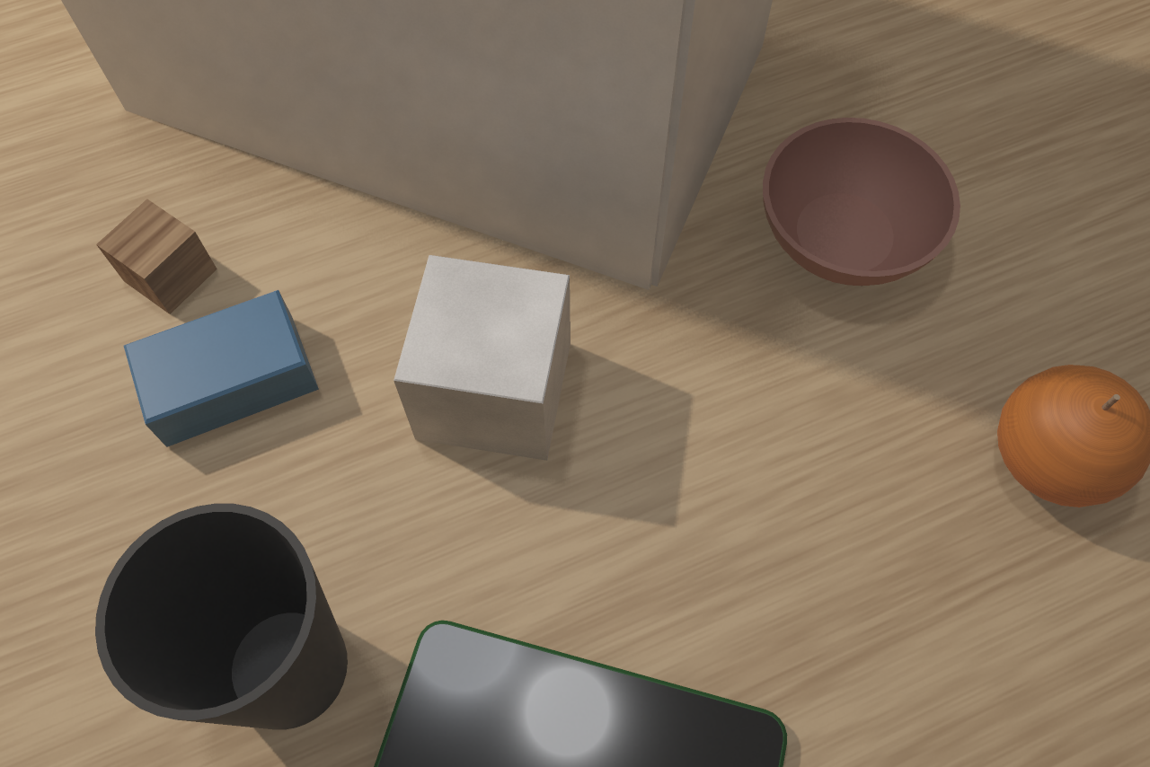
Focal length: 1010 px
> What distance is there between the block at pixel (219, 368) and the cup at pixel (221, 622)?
Approximately 11.4cm
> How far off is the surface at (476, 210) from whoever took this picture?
Approximately 50.0cm
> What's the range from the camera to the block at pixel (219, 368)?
Approximately 44.9cm
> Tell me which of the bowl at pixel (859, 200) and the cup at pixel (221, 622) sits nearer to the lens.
The cup
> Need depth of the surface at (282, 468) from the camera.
Approximately 45.9cm
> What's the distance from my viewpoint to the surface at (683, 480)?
Approximately 45.5cm
